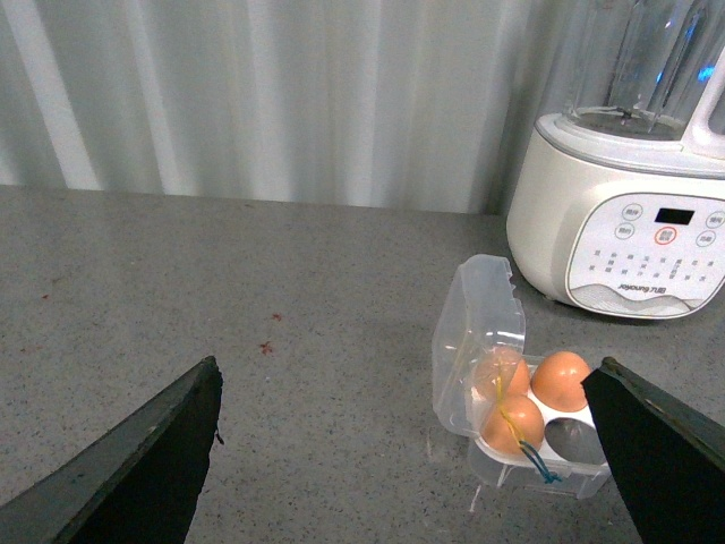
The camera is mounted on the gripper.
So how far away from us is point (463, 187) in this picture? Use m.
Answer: Roughly 0.687 metres
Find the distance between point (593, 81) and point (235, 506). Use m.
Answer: Roughly 0.523 metres
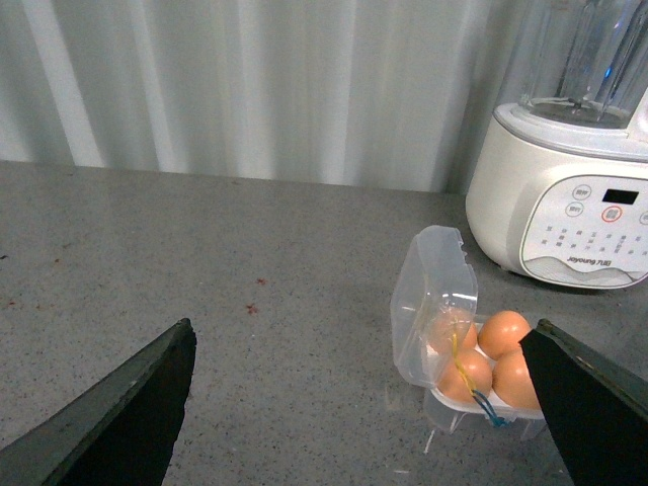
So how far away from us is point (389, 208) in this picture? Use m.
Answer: Roughly 0.645 metres
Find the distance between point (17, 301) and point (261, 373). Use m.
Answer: Roughly 0.275 metres
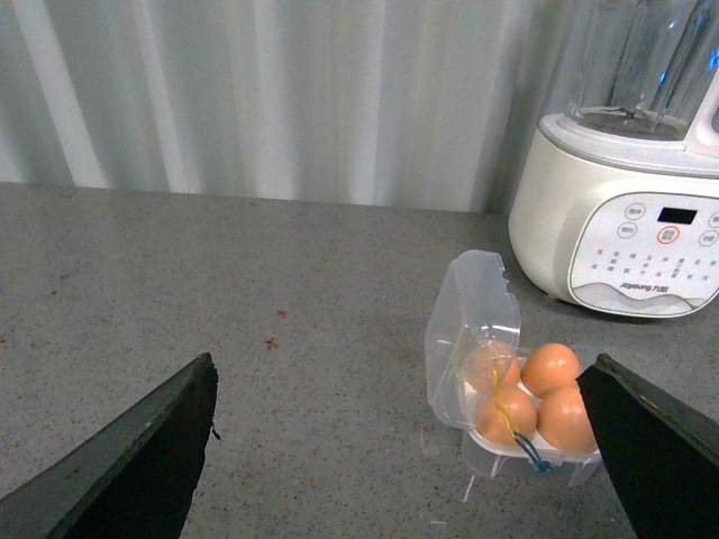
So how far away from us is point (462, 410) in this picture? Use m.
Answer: Roughly 0.286 metres
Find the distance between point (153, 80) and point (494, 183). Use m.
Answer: Roughly 0.519 metres
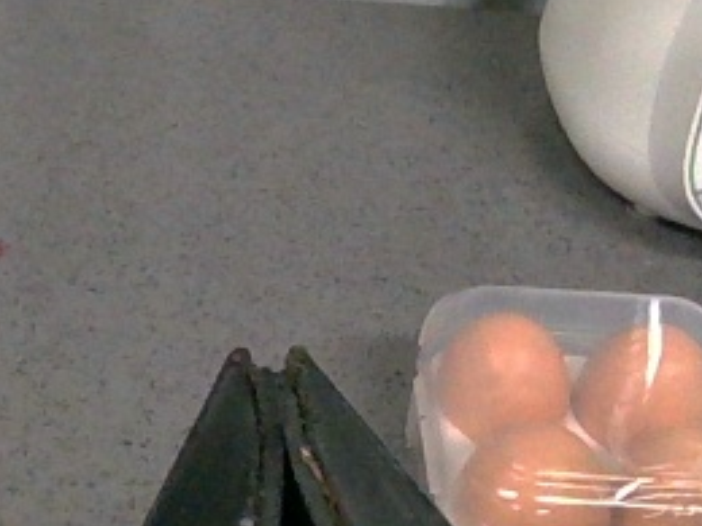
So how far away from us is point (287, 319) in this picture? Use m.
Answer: Roughly 0.439 metres
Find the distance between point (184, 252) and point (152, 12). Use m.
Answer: Roughly 0.247 metres
